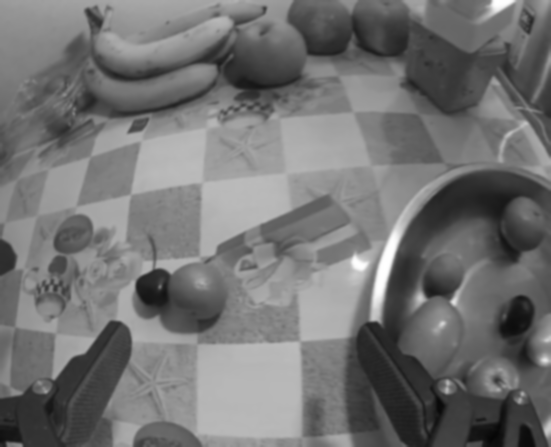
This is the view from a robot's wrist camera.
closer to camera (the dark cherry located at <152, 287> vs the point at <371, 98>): dark cherry located at <152, 287>
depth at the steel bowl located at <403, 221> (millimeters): 168
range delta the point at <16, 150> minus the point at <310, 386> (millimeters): 162
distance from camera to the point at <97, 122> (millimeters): 305
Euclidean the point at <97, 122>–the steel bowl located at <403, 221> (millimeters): 346
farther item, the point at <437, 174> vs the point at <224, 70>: point at <224, 70>
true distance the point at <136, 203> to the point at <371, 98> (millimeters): 236
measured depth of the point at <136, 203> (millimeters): 233
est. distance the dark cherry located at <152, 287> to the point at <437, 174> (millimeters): 230
